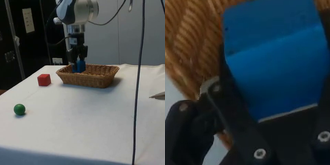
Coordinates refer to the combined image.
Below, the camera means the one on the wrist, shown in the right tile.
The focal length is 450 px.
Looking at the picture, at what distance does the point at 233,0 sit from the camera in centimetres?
31.2

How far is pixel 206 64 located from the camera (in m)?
0.304

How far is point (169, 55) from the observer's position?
275mm

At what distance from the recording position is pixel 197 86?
0.293m

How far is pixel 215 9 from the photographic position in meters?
0.316

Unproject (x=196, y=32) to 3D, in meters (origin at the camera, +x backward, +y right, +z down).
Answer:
(-0.302, -0.034, -0.033)

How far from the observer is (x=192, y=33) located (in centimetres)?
29.9

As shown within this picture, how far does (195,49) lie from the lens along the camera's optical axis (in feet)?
0.979

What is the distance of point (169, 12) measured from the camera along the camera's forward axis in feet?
0.926
